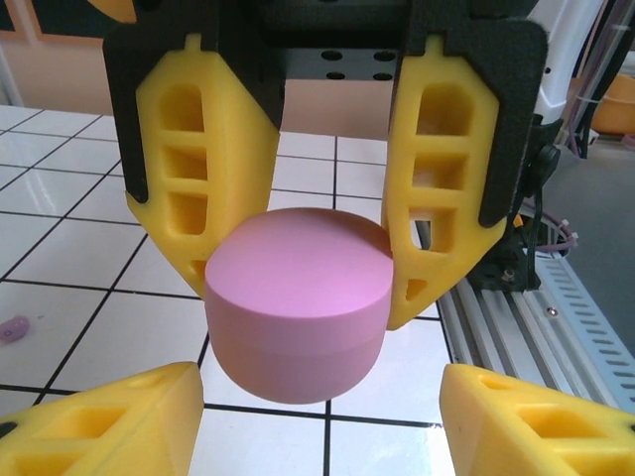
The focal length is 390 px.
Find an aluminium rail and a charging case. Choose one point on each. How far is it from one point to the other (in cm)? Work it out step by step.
Aluminium rail: at (536, 327), depth ≈ 35.2 cm
Charging case: at (298, 288), depth ≈ 7.4 cm
Difference across the image ≈ 21.5 cm
Depth difference = 35.2 - 7.4 = 27.8 cm
Total distance = √(difference across the image² + depth difference²) = √(21.5² + 27.8²) = 35.1 cm
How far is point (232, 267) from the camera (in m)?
0.08
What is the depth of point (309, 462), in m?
0.25
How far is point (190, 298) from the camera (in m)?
0.35
